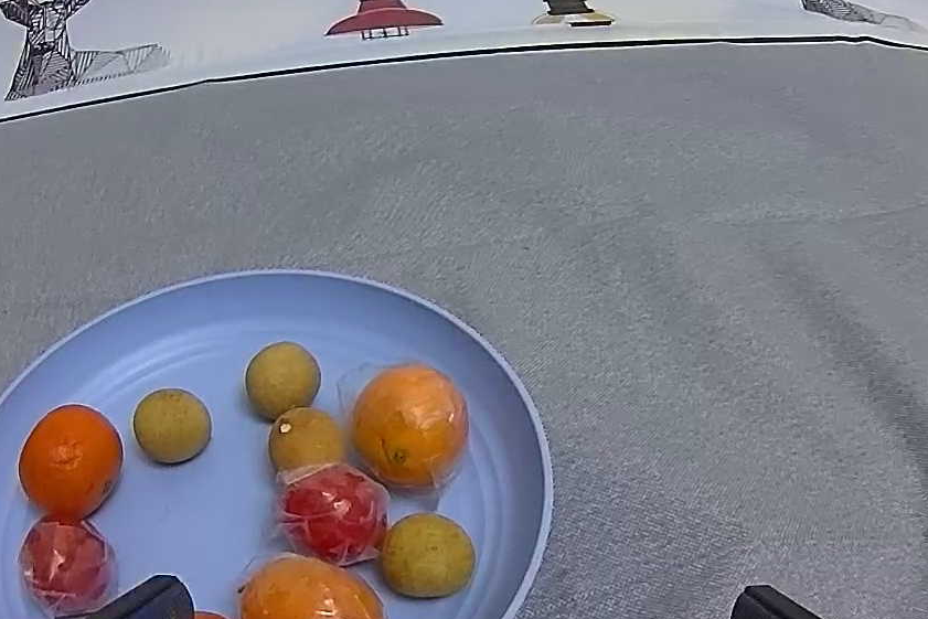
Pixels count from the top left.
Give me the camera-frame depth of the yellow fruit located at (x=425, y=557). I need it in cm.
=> 23.5 cm
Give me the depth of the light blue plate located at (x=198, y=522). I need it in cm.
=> 26.1 cm
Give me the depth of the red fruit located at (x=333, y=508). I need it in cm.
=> 23.7 cm
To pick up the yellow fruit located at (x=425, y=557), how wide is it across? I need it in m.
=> 0.027 m
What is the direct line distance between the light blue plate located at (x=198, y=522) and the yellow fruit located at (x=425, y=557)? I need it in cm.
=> 8.1 cm
